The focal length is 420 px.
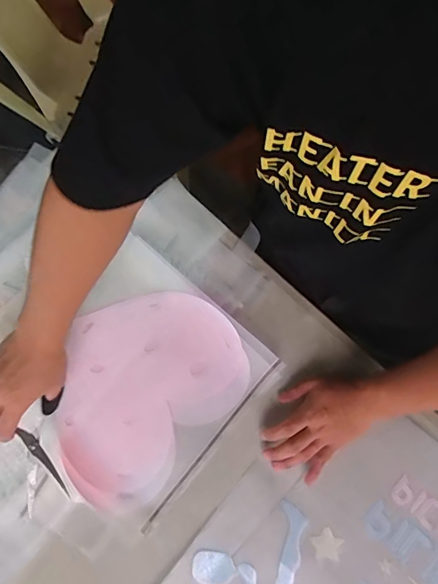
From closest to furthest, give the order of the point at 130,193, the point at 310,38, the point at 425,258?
the point at 310,38, the point at 425,258, the point at 130,193

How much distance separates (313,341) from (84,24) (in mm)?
1649

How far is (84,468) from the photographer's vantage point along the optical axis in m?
0.581

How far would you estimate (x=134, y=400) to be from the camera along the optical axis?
0.604 m

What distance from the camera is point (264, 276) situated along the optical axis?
2.076 ft

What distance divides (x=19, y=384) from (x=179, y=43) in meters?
0.391

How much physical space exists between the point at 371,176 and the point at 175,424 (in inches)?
17.70

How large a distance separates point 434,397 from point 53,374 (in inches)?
17.31

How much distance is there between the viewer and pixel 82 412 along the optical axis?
59.1cm

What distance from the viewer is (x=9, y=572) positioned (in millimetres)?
544

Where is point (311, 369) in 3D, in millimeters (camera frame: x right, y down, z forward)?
(132, 110, 601)

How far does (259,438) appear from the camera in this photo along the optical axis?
23.41 inches

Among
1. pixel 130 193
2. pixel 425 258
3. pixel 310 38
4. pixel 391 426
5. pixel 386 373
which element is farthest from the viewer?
pixel 391 426

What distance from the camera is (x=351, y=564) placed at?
0.564 metres

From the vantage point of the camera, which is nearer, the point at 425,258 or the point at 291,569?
the point at 425,258

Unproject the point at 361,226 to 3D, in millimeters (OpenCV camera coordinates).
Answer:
(110, -51, 327)

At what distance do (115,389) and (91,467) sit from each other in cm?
10.7

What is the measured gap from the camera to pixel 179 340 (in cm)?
61.6

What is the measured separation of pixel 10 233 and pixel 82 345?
7.94 inches

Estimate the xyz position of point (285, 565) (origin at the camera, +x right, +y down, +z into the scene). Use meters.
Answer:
(0.089, 0.367, 0.566)

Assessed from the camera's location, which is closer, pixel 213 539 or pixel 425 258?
pixel 425 258

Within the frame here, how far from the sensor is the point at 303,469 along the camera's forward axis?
56.9cm
